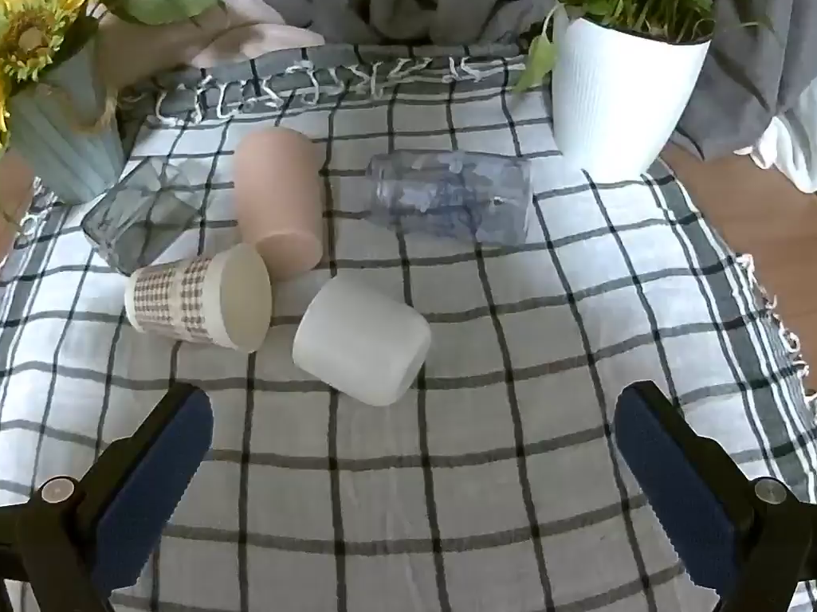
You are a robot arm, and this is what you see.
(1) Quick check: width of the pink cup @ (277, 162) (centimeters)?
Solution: About 6.7 centimeters
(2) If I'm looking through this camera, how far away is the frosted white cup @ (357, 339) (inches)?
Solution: About 10.7 inches
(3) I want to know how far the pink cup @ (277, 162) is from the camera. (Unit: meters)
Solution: About 0.365 meters
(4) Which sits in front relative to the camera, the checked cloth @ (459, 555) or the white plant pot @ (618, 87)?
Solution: The checked cloth
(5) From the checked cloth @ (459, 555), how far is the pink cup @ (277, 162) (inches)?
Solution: About 11.8 inches
